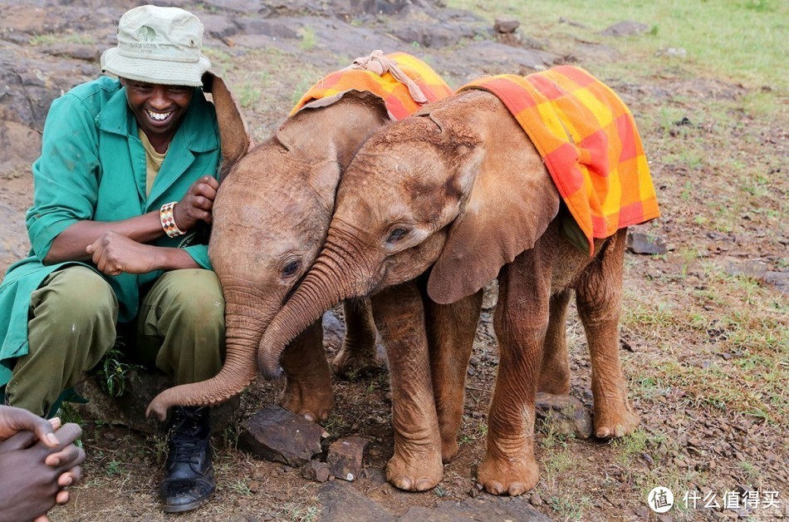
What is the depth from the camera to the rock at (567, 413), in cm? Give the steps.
Edges: (535, 409), (591, 420)
Physical span across the line of sight ≈ 33.4 cm
Span in the image = √((591 − 535)² + (420 − 409)²) = 57 px
Focal length ≈ 850 px
Depth = focal length × physical span / span in the image = 850 × 33.4 / 57 = 498.1 cm
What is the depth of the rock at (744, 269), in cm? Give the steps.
Edges: (725, 265), (767, 272)
Physical span across the line of sight ≈ 34.7 cm
Span in the image = √((767 − 725)² + (272 − 265)²) = 43 px
Depth = focal length × physical span / span in the image = 850 × 34.7 / 43 = 685.9 cm
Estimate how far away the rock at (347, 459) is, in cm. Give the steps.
Edges: (352, 436), (342, 480)
Physical span across the line of sight ≈ 22.8 cm
Span in the image = √((352 − 342)² + (480 − 436)²) = 45 px
Depth = focal length × physical span / span in the image = 850 × 22.8 / 45 = 430.7 cm
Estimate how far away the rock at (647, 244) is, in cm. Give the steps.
Edges: (627, 241), (666, 246)
Physical span across the line of sight ≈ 34.4 cm
Span in the image = √((666 − 627)² + (246 − 241)²) = 39 px
Depth = focal length × physical span / span in the image = 850 × 34.4 / 39 = 749.7 cm
